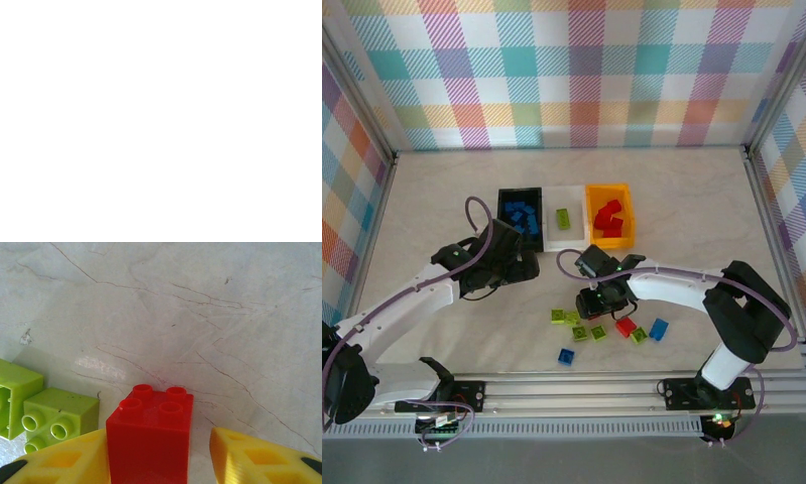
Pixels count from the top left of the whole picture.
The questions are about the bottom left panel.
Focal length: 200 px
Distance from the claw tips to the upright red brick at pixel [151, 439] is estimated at 25 mm.
